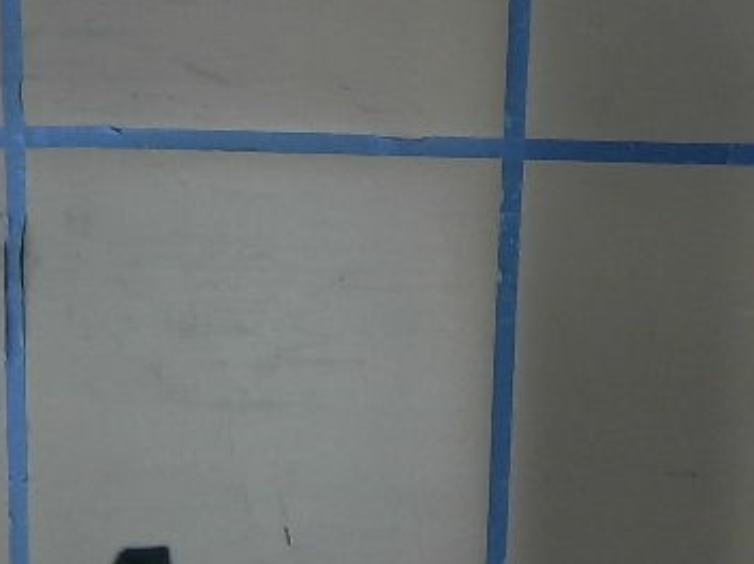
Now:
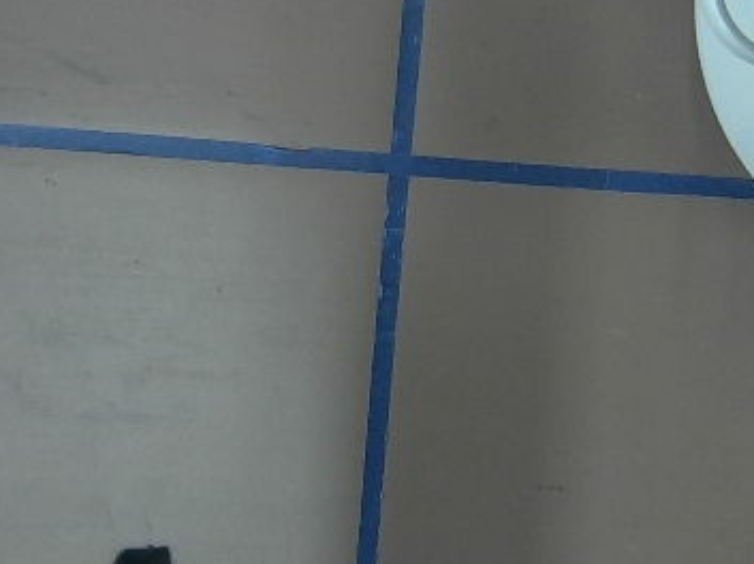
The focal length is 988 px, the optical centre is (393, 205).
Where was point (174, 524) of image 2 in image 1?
[307, 507]
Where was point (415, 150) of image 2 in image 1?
[528, 133]
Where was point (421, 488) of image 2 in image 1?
[550, 473]
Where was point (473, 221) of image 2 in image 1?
[590, 202]
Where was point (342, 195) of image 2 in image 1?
[457, 182]
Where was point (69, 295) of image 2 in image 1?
[201, 288]
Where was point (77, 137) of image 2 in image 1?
[203, 137]
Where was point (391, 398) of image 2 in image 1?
[515, 383]
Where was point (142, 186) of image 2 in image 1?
[264, 181]
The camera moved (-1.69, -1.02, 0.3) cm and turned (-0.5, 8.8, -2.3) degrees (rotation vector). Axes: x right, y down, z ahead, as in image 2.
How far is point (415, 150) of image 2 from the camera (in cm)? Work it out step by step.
Same point in image 1: (528, 133)
Lens distortion: small
Without the rotation = (528, 133) rotated by (0.5, -8.8, 2.3) degrees = (378, 127)
Shift in x = 378 - 415 = -37 px
Pixels from centre = 378 - 393 = -15 px
Depth = (focal length * move right - pixels from centre * move ahead) / shift = (988 * (-1.69) - (-15) * 0.3) / (-37) = (-1669.72 - (-4.5)) / (-37) = -1665.22 / (-37) = 45.0 cm
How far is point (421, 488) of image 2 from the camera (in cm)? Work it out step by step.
Same point in image 1: (550, 473)
Lens distortion: small
Without the rotation = (550, 473) rotated by (0.5, -8.8, 2.3) degrees = (386, 464)
Shift in x = 386 - 421 = -35 px
Pixels from centre = 386 - 393 = -7 px
Depth = (focal length * move right - pixels from centre * move ahead) / shift = (988 * (-1.69) - (-7) * 0.3) / (-35) = (-1669.72 - (-2.1)) / (-35) = -1667.62 / (-35) = 47.6 cm
